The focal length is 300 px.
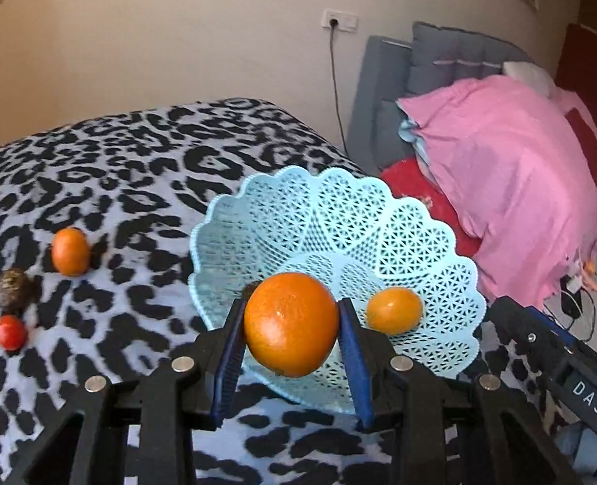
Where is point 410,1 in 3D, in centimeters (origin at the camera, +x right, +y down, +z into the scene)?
(56.9, -118.2, 105.0)

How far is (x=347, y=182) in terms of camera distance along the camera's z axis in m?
0.279

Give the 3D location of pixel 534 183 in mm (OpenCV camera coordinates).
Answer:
(737, -174, 710)

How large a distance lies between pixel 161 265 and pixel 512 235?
3.174 ft

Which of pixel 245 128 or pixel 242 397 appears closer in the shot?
pixel 242 397

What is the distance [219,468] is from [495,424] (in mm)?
157

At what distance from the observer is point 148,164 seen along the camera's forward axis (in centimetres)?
32.7

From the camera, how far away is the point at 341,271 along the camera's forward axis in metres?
0.262

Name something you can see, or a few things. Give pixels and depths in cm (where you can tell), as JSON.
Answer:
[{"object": "pale blue lattice basket", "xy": [344, 210], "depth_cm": 28.4}, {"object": "leopard-print cover", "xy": [109, 181], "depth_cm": 29.1}, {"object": "smaller orange fruit", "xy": [394, 310], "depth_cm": 20.3}, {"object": "dark round fruit", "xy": [13, 283]}, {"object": "small tangerine", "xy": [71, 251], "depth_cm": 19.0}]

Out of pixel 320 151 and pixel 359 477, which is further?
pixel 320 151

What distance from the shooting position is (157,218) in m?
0.266

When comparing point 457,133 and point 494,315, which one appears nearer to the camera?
point 494,315

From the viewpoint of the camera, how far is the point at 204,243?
196 mm

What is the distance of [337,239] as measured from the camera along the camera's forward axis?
11.10 inches

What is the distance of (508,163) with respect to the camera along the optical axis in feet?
2.568

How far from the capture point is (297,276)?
11.3cm

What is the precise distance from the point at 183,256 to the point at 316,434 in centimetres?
17.5

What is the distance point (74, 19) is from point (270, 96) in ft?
2.914
